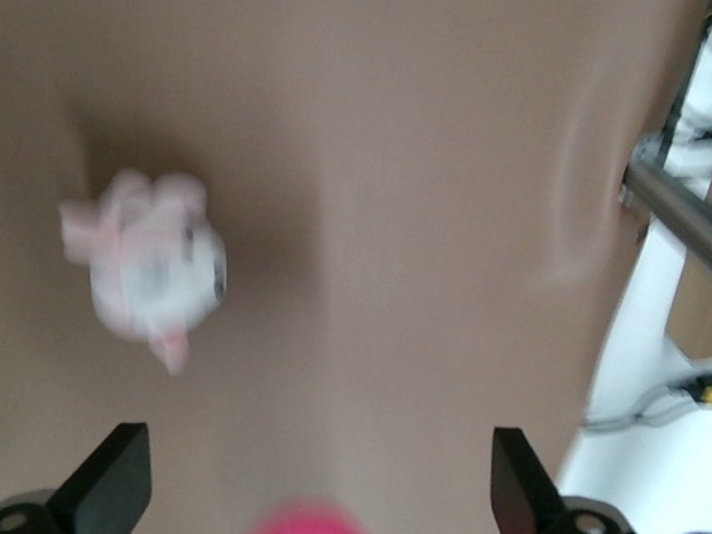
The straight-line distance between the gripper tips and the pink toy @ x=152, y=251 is 34 centimeters.
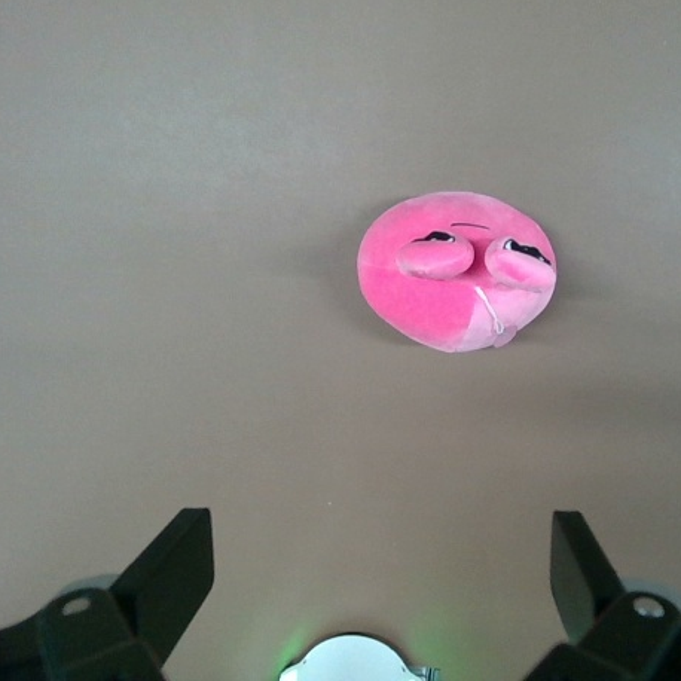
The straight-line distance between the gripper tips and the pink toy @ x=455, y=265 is 30 centimeters.
